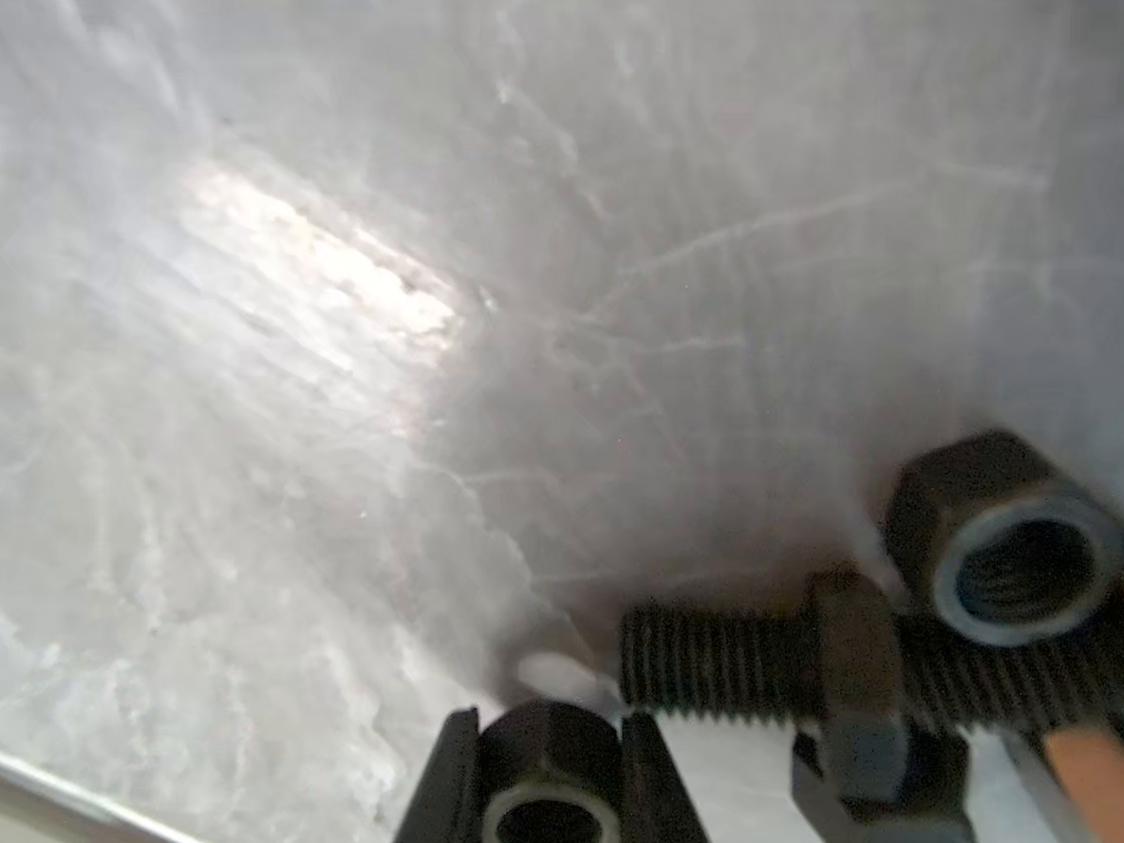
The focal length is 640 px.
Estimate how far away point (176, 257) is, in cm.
8.0
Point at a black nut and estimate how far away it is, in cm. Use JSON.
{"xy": [1005, 547], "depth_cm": 7.7}
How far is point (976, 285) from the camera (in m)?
0.071
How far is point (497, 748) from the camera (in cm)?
9.1
